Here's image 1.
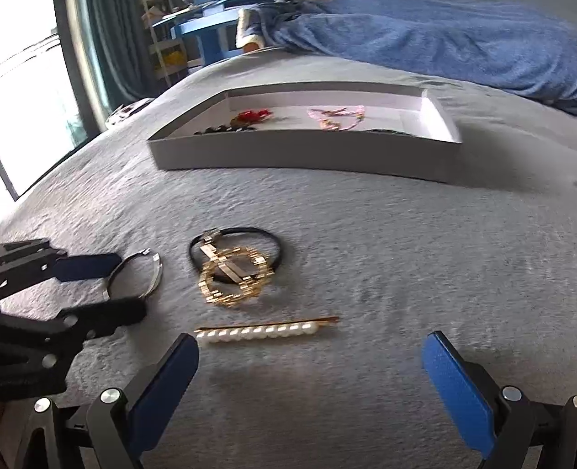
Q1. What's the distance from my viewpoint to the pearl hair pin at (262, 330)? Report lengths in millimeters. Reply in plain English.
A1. The distance between the lens and the pearl hair pin at (262, 330) is 123 mm.

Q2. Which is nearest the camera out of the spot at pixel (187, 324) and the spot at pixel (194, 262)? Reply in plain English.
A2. Comparing the spot at pixel (187, 324) and the spot at pixel (194, 262), the smaller distance from the camera belongs to the spot at pixel (187, 324).

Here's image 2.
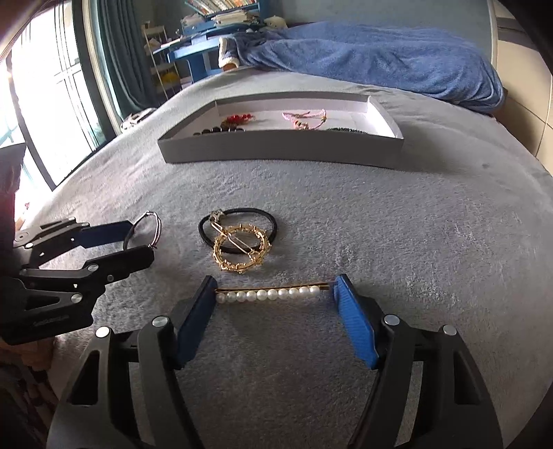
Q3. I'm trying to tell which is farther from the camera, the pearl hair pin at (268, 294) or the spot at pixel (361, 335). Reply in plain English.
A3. Of the pearl hair pin at (268, 294) and the spot at pixel (361, 335), the more distant from the viewpoint is the pearl hair pin at (268, 294).

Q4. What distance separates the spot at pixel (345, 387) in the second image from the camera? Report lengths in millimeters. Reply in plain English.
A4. The range from the camera to the spot at pixel (345, 387) in the second image is 79 mm.

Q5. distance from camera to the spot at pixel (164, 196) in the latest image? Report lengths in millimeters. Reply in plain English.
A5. The z-distance from the camera to the spot at pixel (164, 196) in the latest image is 205 mm.

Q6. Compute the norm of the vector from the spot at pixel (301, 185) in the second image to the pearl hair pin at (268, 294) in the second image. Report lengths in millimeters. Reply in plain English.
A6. The spot at pixel (301, 185) in the second image and the pearl hair pin at (268, 294) in the second image are 110 mm apart.

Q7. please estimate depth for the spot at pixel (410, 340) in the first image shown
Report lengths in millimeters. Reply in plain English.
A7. The distance between the lens and the spot at pixel (410, 340) in the first image shown is 112 mm.

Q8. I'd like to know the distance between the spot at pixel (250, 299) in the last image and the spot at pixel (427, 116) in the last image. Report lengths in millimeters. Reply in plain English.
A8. The distance from the spot at pixel (250, 299) in the last image to the spot at pixel (427, 116) in the last image is 520 mm.

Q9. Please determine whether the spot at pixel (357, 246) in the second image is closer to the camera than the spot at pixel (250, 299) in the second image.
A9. Nope.

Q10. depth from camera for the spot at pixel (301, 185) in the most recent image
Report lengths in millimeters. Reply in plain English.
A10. The camera sees the spot at pixel (301, 185) in the most recent image at a depth of 189 mm.

